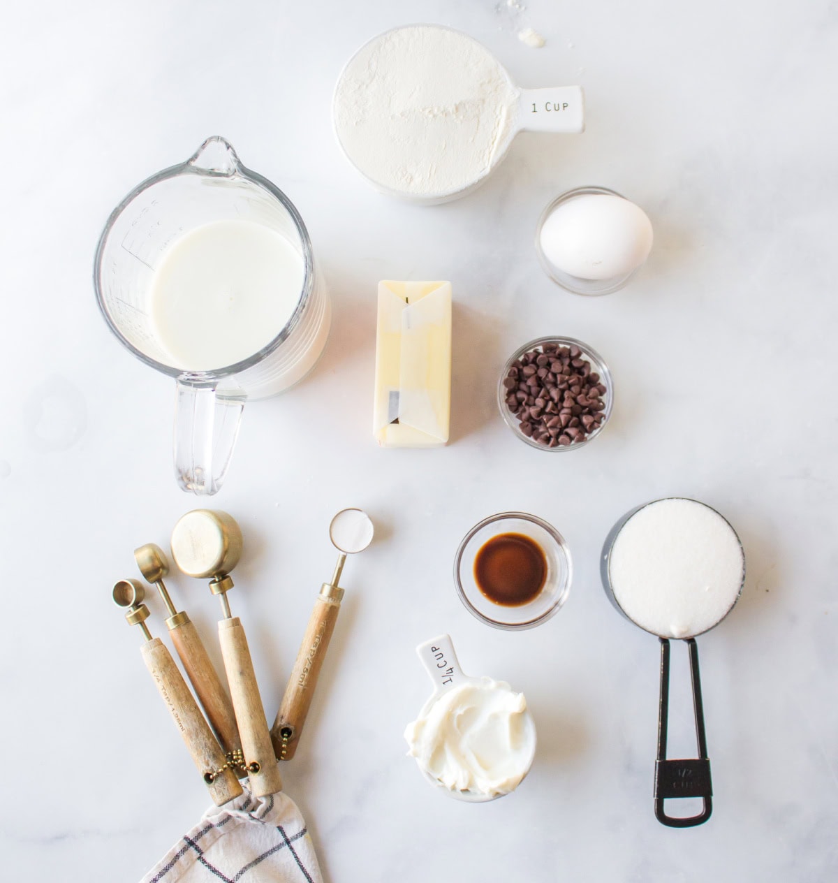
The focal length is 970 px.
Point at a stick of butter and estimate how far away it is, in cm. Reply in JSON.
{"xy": [413, 364], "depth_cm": 47.2}
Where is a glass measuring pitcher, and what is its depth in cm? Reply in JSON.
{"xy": [141, 332], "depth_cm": 44.9}
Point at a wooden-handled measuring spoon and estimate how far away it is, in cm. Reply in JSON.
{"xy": [216, 562], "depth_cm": 48.3}
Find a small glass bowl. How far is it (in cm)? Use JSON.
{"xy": [594, 367], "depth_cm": 49.8}
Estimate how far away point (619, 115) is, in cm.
50.8
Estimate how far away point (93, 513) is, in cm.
51.2
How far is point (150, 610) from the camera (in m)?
0.510
